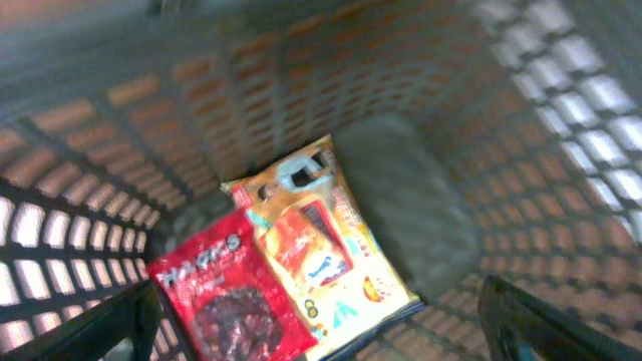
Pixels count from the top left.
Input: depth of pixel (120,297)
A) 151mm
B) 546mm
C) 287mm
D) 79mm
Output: D) 79mm
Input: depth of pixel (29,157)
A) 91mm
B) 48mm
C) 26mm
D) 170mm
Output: D) 170mm
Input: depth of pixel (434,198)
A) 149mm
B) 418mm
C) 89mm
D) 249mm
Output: B) 418mm
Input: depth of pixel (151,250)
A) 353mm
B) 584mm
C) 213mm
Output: A) 353mm
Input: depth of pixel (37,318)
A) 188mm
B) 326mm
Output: A) 188mm
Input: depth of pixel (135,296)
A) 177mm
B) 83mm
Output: B) 83mm
